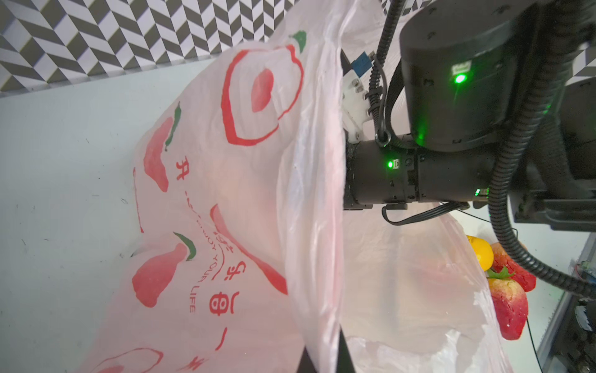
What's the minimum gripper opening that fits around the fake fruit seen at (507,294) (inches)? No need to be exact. I'd put it at 2 inches.
